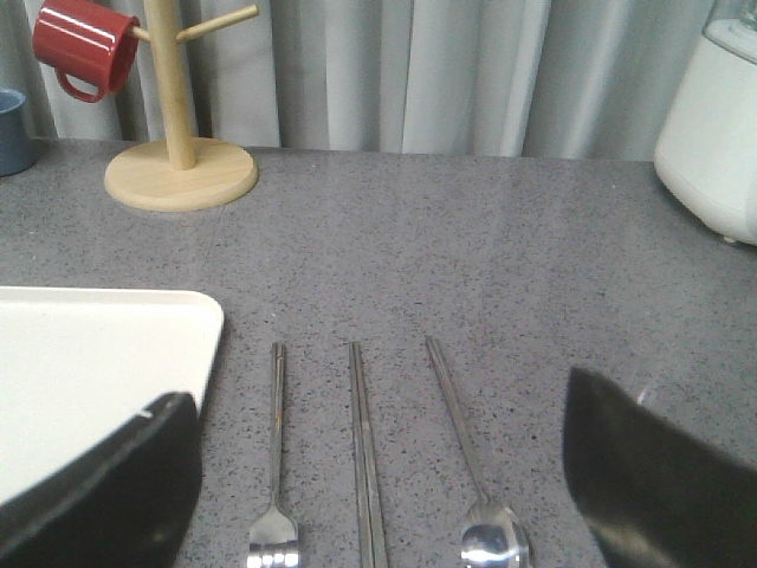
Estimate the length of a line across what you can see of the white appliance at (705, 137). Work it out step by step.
Physical size ≈ 18.6 cm
Edges: (705, 25), (705, 224)
Size in the image = 224 − 25 = 199 px
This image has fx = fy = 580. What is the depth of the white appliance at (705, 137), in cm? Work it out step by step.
Depth = focal length × physical size / size in the image = 580 × 18.6 / 199 = 54.2 cm
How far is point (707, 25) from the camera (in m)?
0.556
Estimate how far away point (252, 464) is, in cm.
33.6
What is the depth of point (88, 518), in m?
0.074
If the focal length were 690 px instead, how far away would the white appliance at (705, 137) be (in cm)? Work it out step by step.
Depth = focal length × physical size / size in the image = 690 × 18.6 / 199 = 64.5 cm
